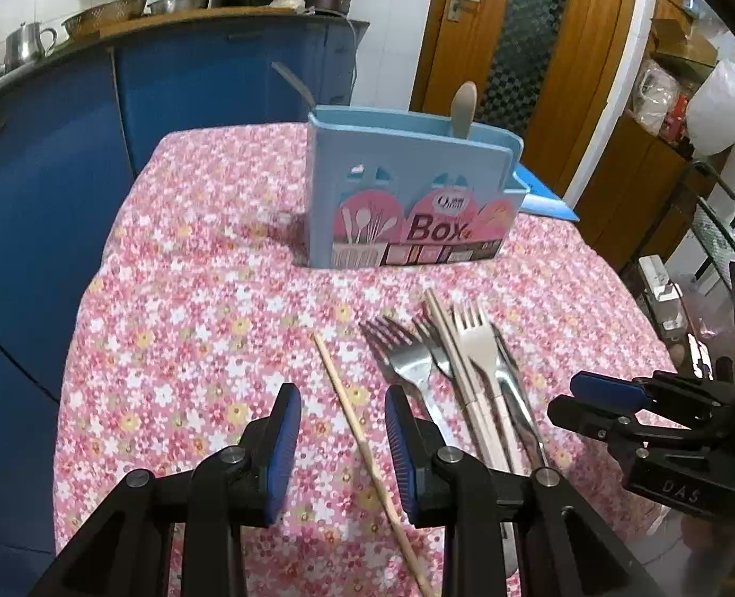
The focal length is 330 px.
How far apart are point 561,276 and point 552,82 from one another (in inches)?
52.09

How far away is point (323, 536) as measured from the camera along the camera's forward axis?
12.7cm

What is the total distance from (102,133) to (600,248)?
1.538 m

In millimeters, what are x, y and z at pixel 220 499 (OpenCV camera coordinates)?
(-32, 44, 56)

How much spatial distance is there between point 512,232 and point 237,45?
71.2 cm

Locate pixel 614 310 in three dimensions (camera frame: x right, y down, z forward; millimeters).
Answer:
(276, 10, 287)

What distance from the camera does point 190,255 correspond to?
9.45 inches

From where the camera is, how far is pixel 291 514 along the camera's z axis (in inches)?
5.22

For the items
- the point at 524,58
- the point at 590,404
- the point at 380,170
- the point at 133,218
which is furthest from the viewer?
the point at 524,58

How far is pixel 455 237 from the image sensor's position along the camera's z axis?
0.853 ft

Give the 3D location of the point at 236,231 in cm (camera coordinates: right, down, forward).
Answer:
(-11.4, -6.0, 26.4)

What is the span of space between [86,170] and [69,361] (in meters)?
0.388

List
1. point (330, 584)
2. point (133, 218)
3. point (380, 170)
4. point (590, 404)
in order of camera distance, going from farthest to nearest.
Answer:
point (133, 218), point (380, 170), point (590, 404), point (330, 584)

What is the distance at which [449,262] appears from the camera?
11.22 inches

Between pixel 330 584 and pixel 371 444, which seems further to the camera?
pixel 371 444

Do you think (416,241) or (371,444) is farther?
(416,241)

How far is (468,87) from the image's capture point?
210 mm

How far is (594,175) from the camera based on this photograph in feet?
3.720

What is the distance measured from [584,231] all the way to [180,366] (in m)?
1.531

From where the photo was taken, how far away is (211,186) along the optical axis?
12.03 inches

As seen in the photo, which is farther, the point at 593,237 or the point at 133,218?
the point at 593,237

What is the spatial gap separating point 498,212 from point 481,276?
5.9cm

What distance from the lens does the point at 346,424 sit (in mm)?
172
